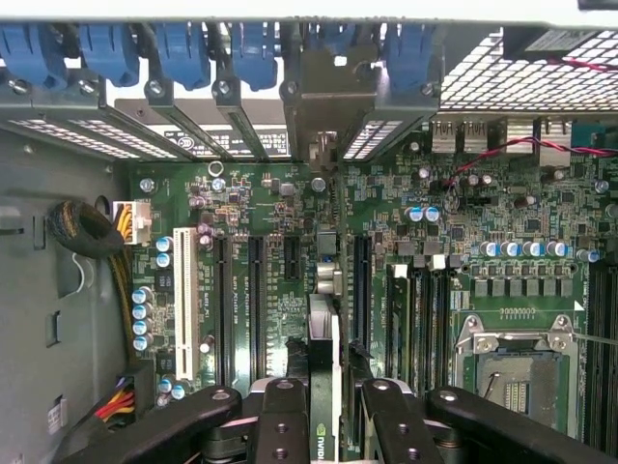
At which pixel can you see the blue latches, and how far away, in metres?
(256, 47), 0.099 metres

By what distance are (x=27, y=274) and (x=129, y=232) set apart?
53mm

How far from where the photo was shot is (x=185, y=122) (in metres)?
0.137

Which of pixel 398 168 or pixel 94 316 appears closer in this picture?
pixel 94 316

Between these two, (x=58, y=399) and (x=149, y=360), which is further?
(x=149, y=360)

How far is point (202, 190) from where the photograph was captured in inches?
8.75

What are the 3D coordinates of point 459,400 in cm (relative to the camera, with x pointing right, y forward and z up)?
(3.8, 9.5, -4.2)

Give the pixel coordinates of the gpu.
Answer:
[323, 334]

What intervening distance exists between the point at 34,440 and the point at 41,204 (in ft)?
0.317

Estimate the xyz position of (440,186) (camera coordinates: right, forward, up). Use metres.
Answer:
(0.077, 0.221, 0.029)

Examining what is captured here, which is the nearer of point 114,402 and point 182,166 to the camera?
point 114,402

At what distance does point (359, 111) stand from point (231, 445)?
10.4 cm

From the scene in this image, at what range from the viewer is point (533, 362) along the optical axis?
0.229m

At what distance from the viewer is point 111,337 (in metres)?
0.212

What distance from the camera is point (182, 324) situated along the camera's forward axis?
0.215 metres

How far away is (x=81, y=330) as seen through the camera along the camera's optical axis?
18.6cm

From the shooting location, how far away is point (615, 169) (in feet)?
0.744

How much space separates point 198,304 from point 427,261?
0.134m

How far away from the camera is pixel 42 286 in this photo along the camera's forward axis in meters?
0.158

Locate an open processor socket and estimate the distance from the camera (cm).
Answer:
(512, 373), 22.8 cm
